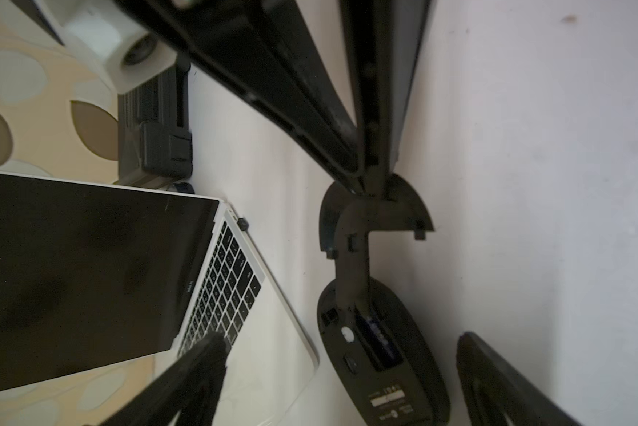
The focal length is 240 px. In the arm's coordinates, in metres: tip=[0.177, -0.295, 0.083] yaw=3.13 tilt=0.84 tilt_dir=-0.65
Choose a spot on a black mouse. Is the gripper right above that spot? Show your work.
Black mouse: at (375, 348)
Spot straight below the gripper: (421, 294)
Gap right in the image: about -0.014 m
Gap up in the image: about -0.025 m
Image right, in the arm's axes = (cos(yaw), sin(yaw)) = (cos(3.13), sin(3.13)) = (-1.000, 0.012)
Image up, in the arm's axes = (-sin(yaw), cos(yaw)) = (-0.012, -1.000)
Move = gap right * image right + gap up * image up = -0.014 * (-1.000, 0.012) + (-0.025) * (-0.012, -1.000) = (0.014, 0.025) m
New position = tip + move = (0.177, -0.295) + (0.014, 0.025) = (0.191, -0.270) m
Length of the move = sqrt(0.014^2 + 0.025^2) = 0.029 m
Lined up (within 0.02 m)? 0.029 >= 0.02, so no
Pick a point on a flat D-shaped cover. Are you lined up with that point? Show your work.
Flat D-shaped cover: at (375, 215)
Spot straight below the gripper: (421, 294)
Gap right in the image: about 0.003 m
Gap up in the image: about 0.046 m
Image right, in the arm's axes = (cos(yaw), sin(yaw)) = (cos(3.13), sin(3.13)) = (-1.000, 0.012)
Image up, in the arm's axes = (-sin(yaw), cos(yaw)) = (-0.012, -1.000)
Move = gap right * image right + gap up * image up = 0.003 * (-1.000, 0.012) + 0.046 * (-0.012, -1.000) = (-0.004, -0.046) m
New position = tip + move = (0.177, -0.295) + (-0.004, -0.046) = (0.173, -0.341) m
Length of the move = sqrt((-0.004)^2 + (-0.046)^2) = 0.046 m
Lined up (within 0.02 m)? 0.046 >= 0.02, so no
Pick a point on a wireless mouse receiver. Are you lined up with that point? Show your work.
Wireless mouse receiver: at (243, 223)
Spot straight below the gripper: (421, 294)
Gap right in the image: about -0.197 m
Gap up in the image: about 0.032 m
Image right, in the arm's axes = (cos(yaw), sin(yaw)) = (cos(3.13), sin(3.13)) = (-1.000, 0.012)
Image up, in the arm's axes = (-sin(yaw), cos(yaw)) = (-0.012, -1.000)
Move = gap right * image right + gap up * image up = -0.197 * (-1.000, 0.012) + 0.032 * (-0.012, -1.000) = (0.197, -0.034) m
New position = tip + move = (0.177, -0.295) + (0.197, -0.034) = (0.374, -0.329) m
Length of the move = sqrt(0.197^2 + (-0.034)^2) = 0.200 m
Lined up (within 0.02 m)? 0.200 >= 0.02, so no
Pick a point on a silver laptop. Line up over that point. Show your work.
Silver laptop: at (259, 348)
Spot straight below the gripper: (421, 294)
Gap right in the image: about -0.170 m
Gap up in the image: about -0.089 m
Image right, in the arm's axes = (cos(yaw), sin(yaw)) = (cos(3.13), sin(3.13)) = (-1.000, 0.012)
Image up, in the arm's axes = (-sin(yaw), cos(yaw)) = (-0.012, -1.000)
Move = gap right * image right + gap up * image up = -0.170 * (-1.000, 0.012) + (-0.089) * (-0.012, -1.000) = (0.171, 0.087) m
New position = tip + move = (0.177, -0.295) + (0.171, 0.087) = (0.348, -0.208) m
Length of the move = sqrt(0.171^2 + 0.087^2) = 0.192 m
Lined up already (within 0.02 m)? 0.192 >= 0.02, so no
